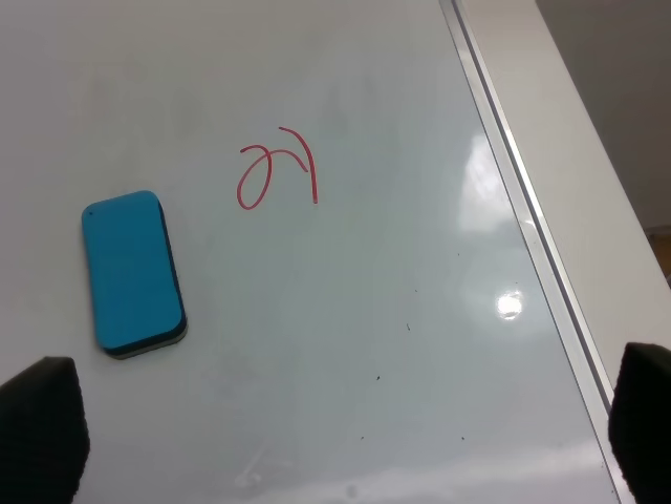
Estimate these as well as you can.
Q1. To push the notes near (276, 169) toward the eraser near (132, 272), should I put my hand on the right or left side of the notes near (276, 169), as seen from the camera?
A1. right

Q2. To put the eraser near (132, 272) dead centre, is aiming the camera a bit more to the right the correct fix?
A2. no

